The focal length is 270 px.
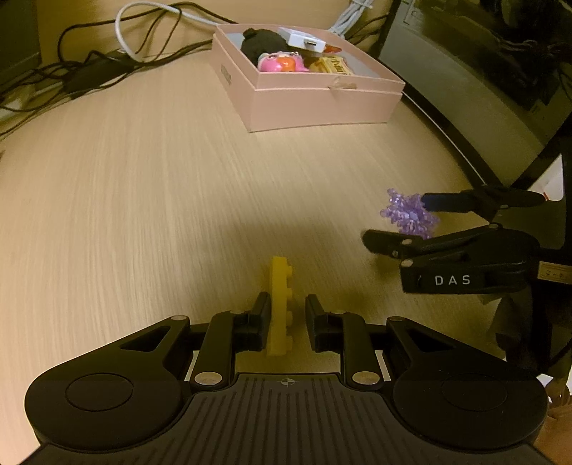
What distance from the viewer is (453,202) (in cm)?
22.2

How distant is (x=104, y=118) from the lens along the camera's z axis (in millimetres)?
238

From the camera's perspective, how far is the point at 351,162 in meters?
0.263

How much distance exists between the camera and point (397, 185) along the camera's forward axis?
260mm

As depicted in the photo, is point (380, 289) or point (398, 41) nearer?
point (380, 289)

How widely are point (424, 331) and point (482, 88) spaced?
35.1 cm

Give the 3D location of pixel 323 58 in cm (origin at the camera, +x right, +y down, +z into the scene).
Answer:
(4.5, -21.9, 27.6)

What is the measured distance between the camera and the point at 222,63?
284 mm

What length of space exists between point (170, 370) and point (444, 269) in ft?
0.442

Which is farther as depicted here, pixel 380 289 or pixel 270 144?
pixel 270 144

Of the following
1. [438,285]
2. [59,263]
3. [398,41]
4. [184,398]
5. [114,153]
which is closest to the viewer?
[184,398]

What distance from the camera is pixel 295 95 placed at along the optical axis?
0.239 m

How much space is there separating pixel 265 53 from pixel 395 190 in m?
0.209

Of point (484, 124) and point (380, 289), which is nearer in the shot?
point (380, 289)

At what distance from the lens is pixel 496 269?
0.107 m

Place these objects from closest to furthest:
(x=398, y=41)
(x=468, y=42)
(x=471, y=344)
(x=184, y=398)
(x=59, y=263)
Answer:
1. (x=184, y=398)
2. (x=59, y=263)
3. (x=471, y=344)
4. (x=468, y=42)
5. (x=398, y=41)

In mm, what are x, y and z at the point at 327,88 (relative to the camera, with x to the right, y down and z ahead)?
(42, -152, 245)

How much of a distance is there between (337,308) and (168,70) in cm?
38.5

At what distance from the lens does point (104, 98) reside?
25.9cm

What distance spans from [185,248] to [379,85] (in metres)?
0.272

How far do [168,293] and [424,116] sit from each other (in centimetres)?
45.5

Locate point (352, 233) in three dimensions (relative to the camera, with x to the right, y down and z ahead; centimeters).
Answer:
(5.4, -0.2, 21.5)

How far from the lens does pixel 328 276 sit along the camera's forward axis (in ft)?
0.625
